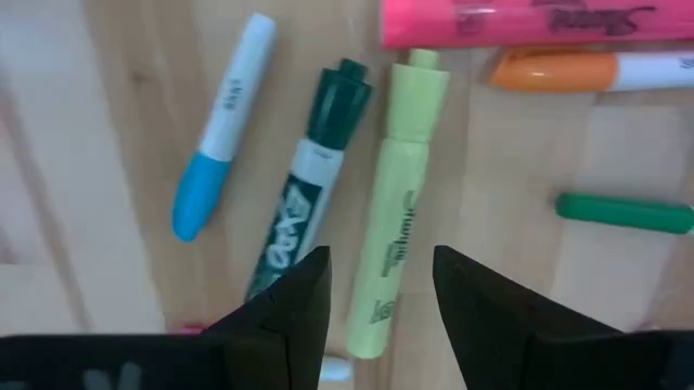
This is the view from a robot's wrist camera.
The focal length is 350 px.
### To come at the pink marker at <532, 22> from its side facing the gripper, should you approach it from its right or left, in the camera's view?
left

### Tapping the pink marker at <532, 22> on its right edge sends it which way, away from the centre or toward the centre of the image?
toward the centre

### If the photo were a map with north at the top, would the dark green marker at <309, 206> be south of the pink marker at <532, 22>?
yes

